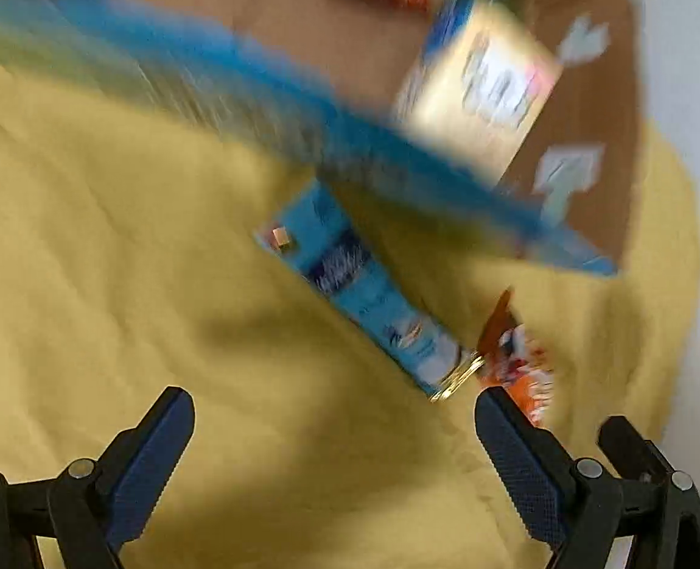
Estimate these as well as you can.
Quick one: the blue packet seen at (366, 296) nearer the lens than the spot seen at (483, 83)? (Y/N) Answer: N
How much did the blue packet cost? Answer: Can't tell from the photo.
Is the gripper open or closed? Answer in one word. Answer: Open
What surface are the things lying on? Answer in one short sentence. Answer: They are lying on a wrinkled yellow cloth.
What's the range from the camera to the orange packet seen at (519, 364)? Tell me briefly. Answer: Close to 23 cm.
